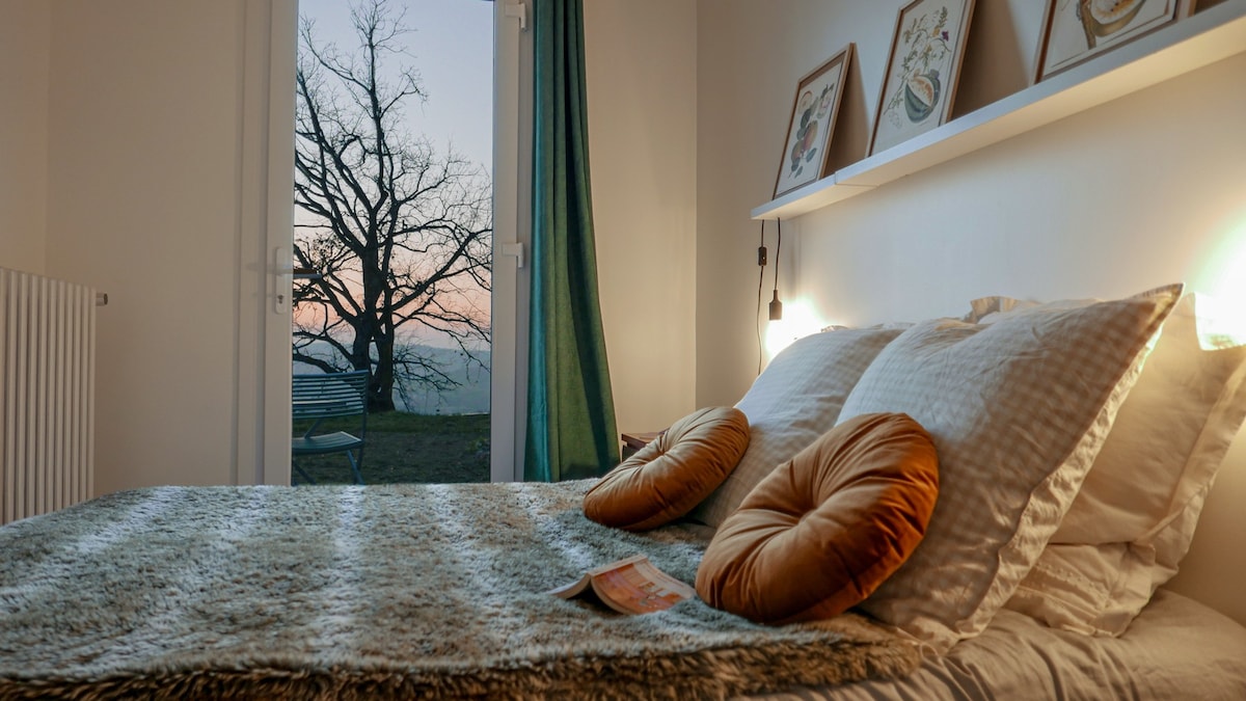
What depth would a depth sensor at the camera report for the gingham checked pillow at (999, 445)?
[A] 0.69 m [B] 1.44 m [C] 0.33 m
B
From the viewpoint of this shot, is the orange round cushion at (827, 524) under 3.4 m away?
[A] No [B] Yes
B
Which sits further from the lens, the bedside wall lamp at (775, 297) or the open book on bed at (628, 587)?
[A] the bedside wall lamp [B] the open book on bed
A
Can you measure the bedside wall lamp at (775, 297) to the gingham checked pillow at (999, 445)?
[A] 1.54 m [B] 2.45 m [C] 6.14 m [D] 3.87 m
A
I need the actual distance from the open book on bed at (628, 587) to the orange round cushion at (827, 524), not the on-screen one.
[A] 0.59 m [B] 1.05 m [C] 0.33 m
C
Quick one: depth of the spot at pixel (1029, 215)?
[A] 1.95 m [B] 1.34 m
A
